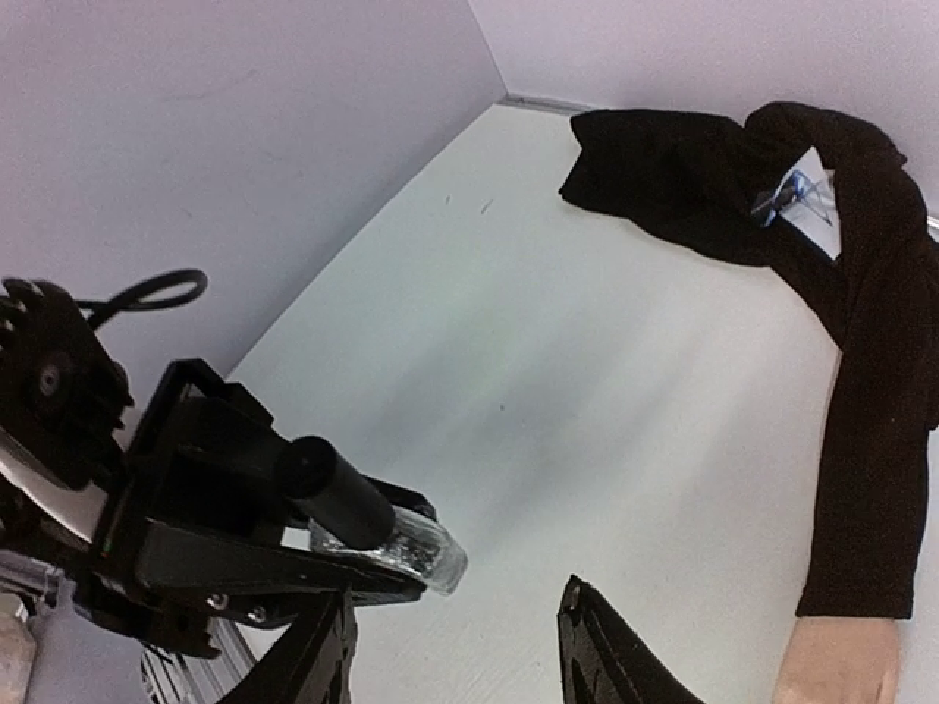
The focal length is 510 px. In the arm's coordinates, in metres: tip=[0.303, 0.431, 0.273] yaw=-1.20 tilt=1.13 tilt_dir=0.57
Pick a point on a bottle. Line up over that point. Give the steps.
Bottle: at (411, 546)
Where the gripper would land: (614, 641)
Gap right in the image ≈ -0.022 m
Gap up in the image ≈ 0.018 m
Image right, in the arm's axes = (cos(yaw), sin(yaw)) = (cos(-1.20), sin(-1.20)) = (0.362, -0.932)
Image up, in the arm's axes = (-sin(yaw), cos(yaw)) = (0.932, 0.362)
Move = gap right * image right + gap up * image up = -0.022 * (0.362, -0.932) + 0.018 * (0.932, 0.362) = (0.009, 0.027) m
New position = tip + move = (0.303, 0.431) + (0.009, 0.027) = (0.312, 0.458) m
Length of the move = sqrt(0.009^2 + 0.027^2) = 0.028 m
Lined up to begin with (within 0.02 m)? 0.028 >= 0.02, so no
